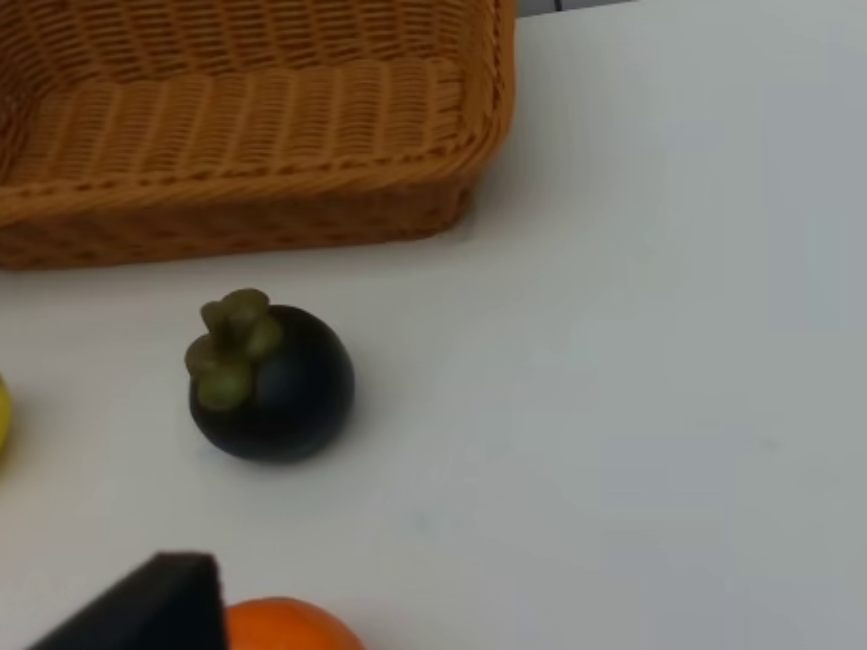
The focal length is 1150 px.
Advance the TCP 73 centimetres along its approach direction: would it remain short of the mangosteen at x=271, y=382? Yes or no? No
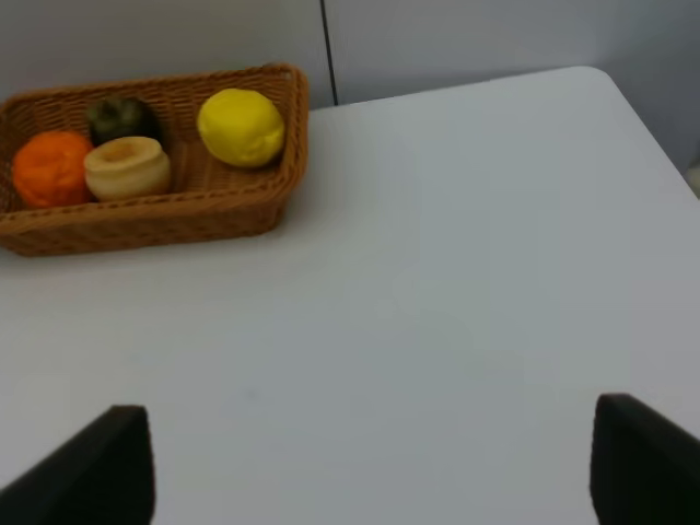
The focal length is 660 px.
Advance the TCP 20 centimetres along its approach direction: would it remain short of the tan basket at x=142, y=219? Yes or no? Yes
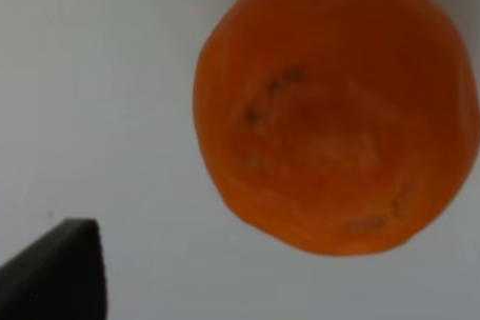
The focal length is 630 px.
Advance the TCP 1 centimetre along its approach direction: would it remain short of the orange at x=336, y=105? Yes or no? Yes
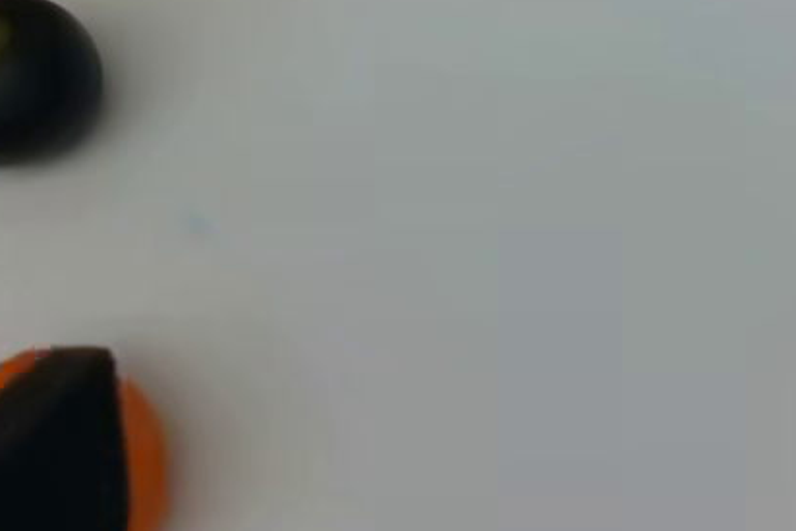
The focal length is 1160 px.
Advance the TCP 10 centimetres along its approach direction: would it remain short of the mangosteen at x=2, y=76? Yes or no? Yes
